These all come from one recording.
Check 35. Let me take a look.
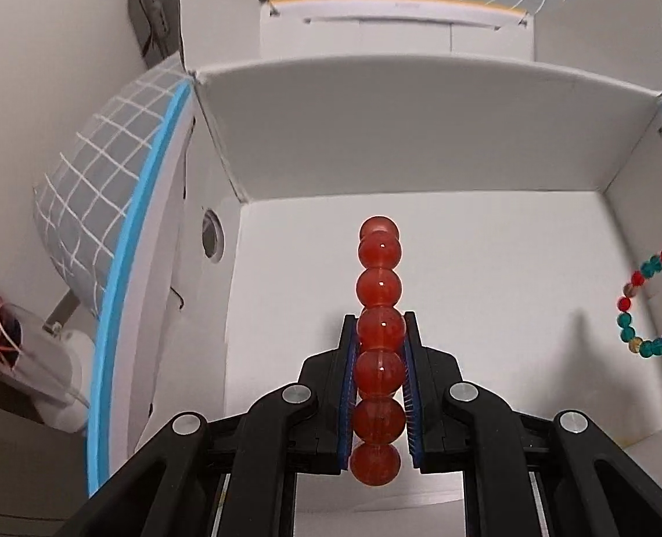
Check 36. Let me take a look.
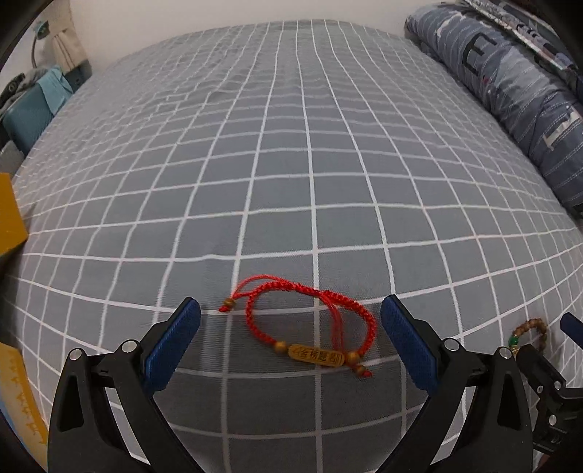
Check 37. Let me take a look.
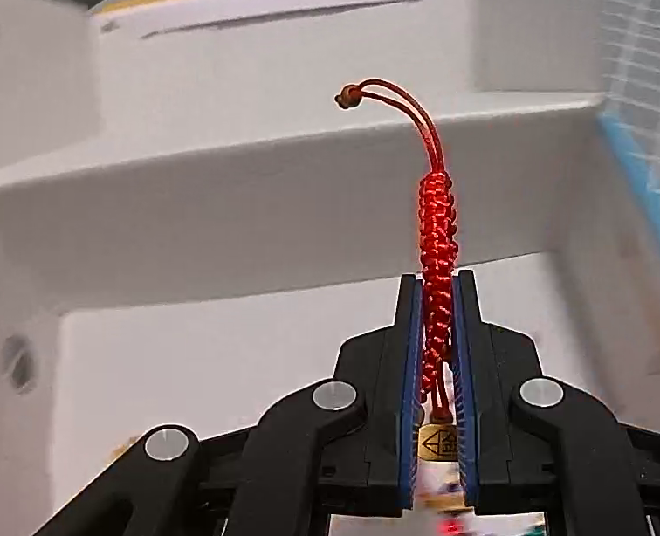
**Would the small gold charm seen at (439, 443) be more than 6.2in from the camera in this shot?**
No.

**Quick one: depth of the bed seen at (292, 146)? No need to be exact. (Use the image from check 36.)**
8in.

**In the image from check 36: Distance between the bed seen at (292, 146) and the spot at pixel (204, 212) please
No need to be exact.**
4in.

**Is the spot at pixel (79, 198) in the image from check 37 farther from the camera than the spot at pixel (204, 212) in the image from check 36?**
Yes.

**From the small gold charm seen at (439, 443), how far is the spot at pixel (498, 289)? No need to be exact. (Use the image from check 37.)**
9in.

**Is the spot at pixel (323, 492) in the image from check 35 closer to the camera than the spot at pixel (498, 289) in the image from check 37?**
Yes.

